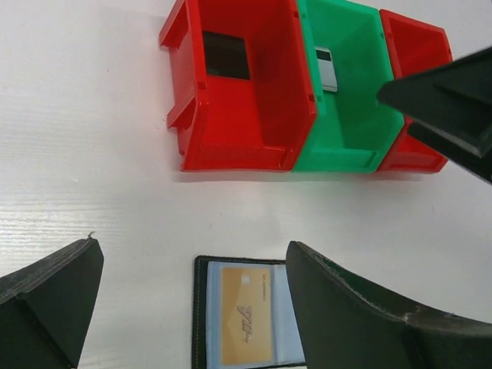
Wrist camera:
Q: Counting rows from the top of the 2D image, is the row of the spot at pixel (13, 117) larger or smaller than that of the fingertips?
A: Smaller.
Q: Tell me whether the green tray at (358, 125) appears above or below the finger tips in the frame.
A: Above.
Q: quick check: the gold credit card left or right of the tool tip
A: Right.
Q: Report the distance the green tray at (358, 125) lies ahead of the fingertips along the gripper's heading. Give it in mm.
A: About 258 millimeters.
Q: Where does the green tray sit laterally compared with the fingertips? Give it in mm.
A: Right 180 millimeters.
